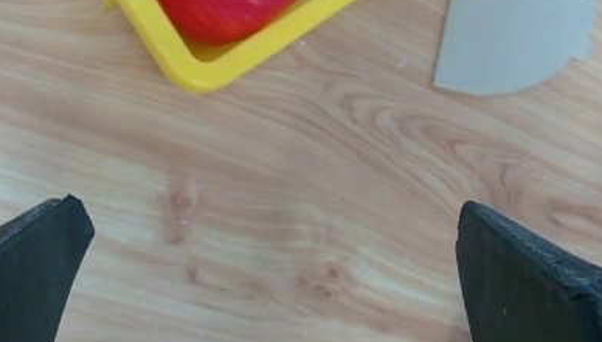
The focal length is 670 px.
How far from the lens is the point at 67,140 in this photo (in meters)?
0.318

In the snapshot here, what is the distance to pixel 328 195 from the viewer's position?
0.372 meters

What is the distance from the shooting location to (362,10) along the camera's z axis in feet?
1.283

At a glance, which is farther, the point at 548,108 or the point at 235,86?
the point at 548,108

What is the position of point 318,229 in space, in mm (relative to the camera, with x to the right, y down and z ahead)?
(9, 31, 368)

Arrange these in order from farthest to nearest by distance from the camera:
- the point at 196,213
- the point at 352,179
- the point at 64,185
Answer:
the point at 352,179
the point at 196,213
the point at 64,185

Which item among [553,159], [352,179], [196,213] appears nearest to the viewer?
[196,213]

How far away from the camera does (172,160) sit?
33.9 centimetres

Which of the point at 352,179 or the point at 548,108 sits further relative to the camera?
the point at 548,108

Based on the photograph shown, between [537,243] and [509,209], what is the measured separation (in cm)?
31.3

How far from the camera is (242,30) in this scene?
29.7cm

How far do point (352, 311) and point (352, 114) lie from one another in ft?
0.358

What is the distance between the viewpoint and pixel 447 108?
40.9cm

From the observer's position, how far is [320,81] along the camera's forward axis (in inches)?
14.79

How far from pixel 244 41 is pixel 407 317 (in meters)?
0.187

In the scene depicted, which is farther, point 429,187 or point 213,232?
point 429,187

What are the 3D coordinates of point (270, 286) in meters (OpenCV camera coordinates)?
(-0.016, 0.060, 0.354)

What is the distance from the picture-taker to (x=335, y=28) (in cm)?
38.3

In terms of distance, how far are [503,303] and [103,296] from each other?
238mm

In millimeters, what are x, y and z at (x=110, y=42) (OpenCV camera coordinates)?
(-96, -65, 330)

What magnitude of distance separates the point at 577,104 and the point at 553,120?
0.082 feet

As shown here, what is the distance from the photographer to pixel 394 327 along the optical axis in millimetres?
382

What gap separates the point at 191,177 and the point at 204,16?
3.47 inches
